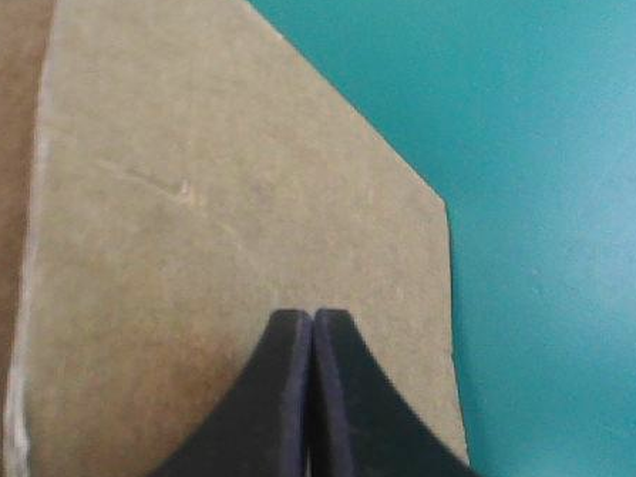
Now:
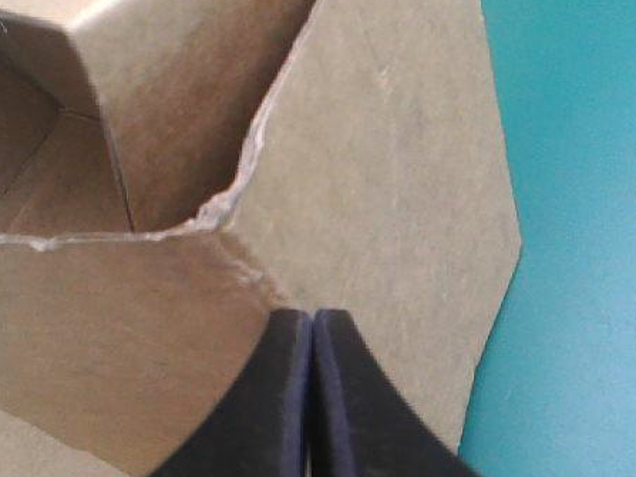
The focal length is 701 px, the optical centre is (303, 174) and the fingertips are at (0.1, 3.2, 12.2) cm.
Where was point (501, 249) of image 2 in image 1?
[426, 228]
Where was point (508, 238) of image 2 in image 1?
[428, 211]
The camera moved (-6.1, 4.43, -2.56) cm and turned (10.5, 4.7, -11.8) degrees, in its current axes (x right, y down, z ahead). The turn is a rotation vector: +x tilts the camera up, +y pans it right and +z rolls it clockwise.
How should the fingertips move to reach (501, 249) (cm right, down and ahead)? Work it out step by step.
Same point in image 1: (426, 228)
Lens distortion: small
With the camera's turn undone = (426, 228) rotated by (-10.5, -4.7, 11.8) degrees = (344, 378)
Parallax in x = 344 - 501 = -157 px
Pixels from centre = 344 - 303 = 41 px
Depth = (focal length × move right - pixels from centre × move ahead) / parallax = (701 × (-6.1) - 41 × (-2.56)) / (-157) = (-4276.1 - (-104.96)) / (-157) = -4171.14 / (-157) = 26.6 cm
Right of the camera = (x - centre x) × depth / focal length = (501 - 303) × 26.6 / 701 = 7.5 cm
Down from the camera = (y - centre y) × depth / focal length = (249 - 174) × 26.6 / 701 = 2.8 cm
Offset = (right, down, depth) - fingertips = (7.5, 2.8, 26.6) - (0.1, 3.2, 12.2) = (7.4, -0.4, 14.4) cm
Between the fingers? no
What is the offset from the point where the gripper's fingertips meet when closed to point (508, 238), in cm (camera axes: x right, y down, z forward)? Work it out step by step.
Same point in image 1: (428, 211)
Lens distortion: small
With the camera's turn undone = (428, 211) rotated by (-10.5, -4.7, 11.8) degrees = (349, 360)
Parallax in x = 349 - 508 = -159 px
Pixels from centre = 349 - 303 = 46 px
Depth = (focal length × move right - pixels from centre × move ahead) / parallax = (701 × (-6.1) - 46 × (-2.56)) / (-159) = (-4276.1 - (-117.76)) / (-159) = -4158.34 / (-159) = 26.2 cm
Right of the camera = (x - centre x) × depth / focal length = (508 - 303) × 26.2 / 701 = 7.7 cm
Down from the camera = (y - centre y) × depth / focal length = (238 - 174) × 26.2 / 701 = 2.4 cm
Offset = (right, down, depth) - fingertips = (7.7, 2.4, 26.2) - (0.1, 3.2, 12.2) = (7.6, -0.8, 14.0) cm
Between the fingers? no
